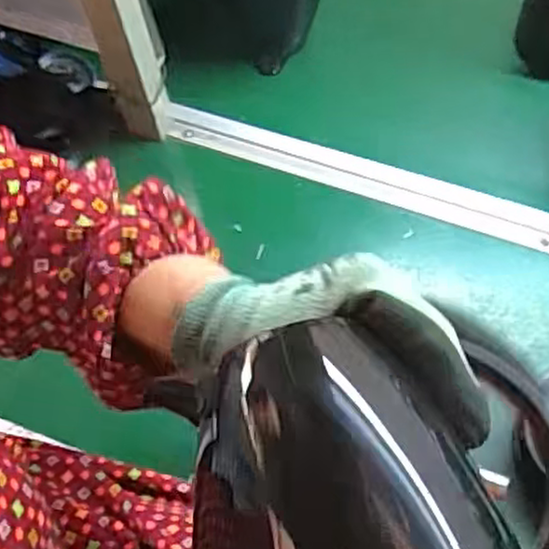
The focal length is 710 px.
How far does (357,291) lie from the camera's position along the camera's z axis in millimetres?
306

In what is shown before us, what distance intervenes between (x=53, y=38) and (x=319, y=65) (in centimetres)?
28.0

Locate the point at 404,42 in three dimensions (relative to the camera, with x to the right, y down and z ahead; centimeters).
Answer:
(14.6, -25.8, 78.0)

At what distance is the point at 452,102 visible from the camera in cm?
77.6

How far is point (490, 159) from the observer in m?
0.75

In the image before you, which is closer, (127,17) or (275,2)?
(127,17)

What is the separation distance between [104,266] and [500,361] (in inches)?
7.45

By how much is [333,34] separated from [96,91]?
26.2 cm

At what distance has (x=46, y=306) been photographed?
1.220 feet

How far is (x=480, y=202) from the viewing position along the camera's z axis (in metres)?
0.68

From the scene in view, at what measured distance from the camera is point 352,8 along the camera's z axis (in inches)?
30.59

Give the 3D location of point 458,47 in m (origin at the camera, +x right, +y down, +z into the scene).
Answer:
(0.205, -0.251, 0.771)

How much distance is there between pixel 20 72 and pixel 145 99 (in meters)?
0.17

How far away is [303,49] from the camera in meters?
0.80

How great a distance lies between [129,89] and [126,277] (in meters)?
0.41

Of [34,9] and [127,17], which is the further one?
[34,9]

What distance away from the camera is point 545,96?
74.5cm

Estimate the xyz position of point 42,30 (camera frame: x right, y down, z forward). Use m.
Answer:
(-0.233, -0.250, 0.759)

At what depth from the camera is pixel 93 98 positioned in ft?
2.52

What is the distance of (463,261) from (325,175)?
0.17 m
